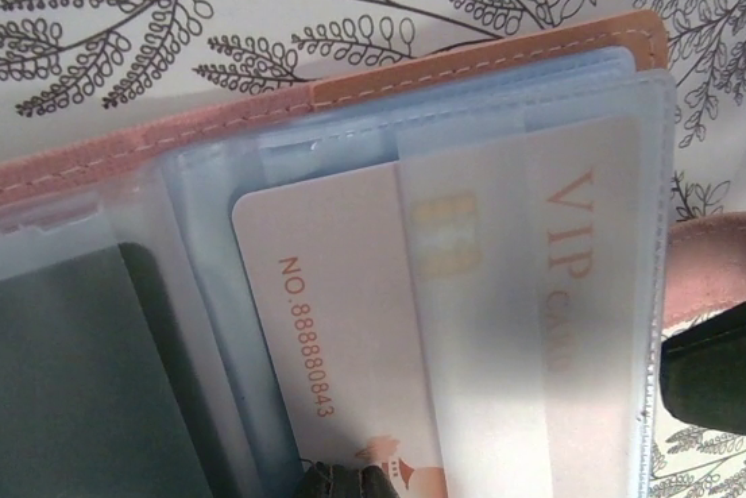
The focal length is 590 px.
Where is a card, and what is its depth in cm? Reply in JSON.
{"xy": [320, 236], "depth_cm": 7.4}
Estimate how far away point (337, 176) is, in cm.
7.2
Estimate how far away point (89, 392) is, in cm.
6.6
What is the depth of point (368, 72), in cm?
8.0
